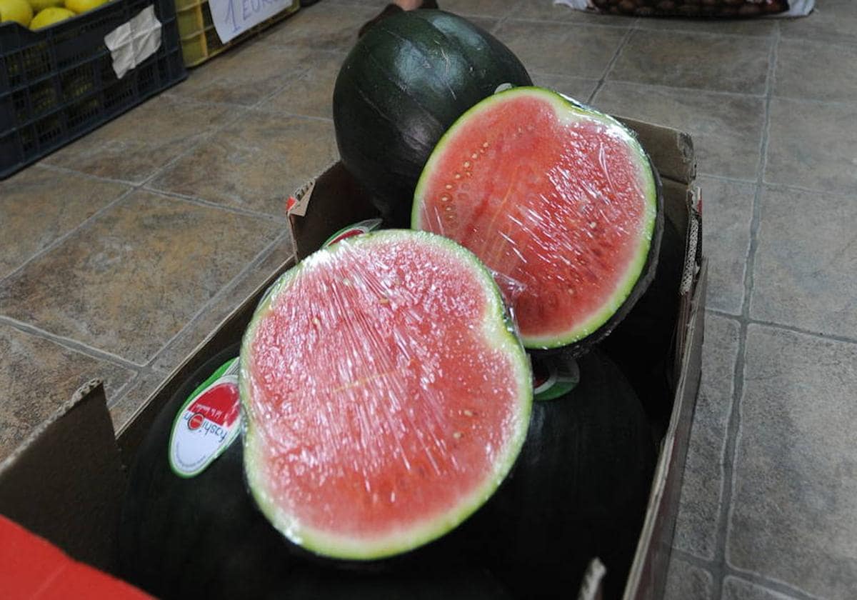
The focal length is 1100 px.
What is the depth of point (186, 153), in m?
1.903
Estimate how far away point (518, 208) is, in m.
0.958
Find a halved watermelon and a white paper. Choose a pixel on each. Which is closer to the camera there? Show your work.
Halved watermelon: at (381, 394), depth ≈ 83.5 cm
White paper: at (133, 41), depth ≈ 202.9 cm
Depths: 83.5 < 202.9
Closer: halved watermelon
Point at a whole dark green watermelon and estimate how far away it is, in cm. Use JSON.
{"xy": [412, 98], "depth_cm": 111.6}
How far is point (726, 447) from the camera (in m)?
1.255
